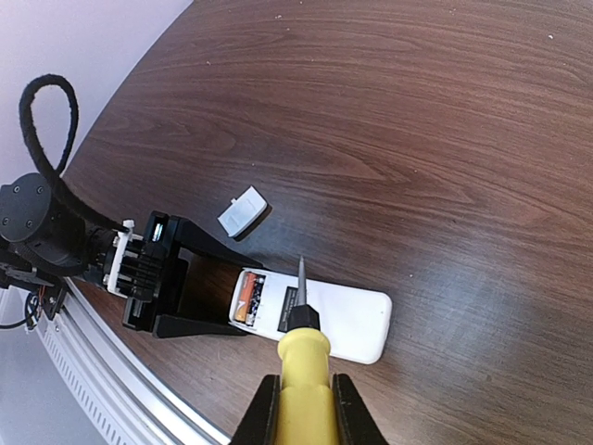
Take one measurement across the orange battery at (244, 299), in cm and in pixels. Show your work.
Actual size ≈ 4.2 cm
Edges: (239, 321), (251, 272)
Apparent size = sqrt((251 - 239)^2 + (321 - 272)^2) = 50 px
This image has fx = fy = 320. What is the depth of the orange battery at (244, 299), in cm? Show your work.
Depth = focal length * actual size / apparent size = 320 * 4.2 / 50 = 26.9 cm
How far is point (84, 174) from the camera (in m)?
0.483
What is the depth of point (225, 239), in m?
0.308
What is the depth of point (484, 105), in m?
0.264
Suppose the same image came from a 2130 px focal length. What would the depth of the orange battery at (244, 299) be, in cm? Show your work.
Depth = focal length * actual size / apparent size = 2130 * 4.2 / 50 = 178.9 cm
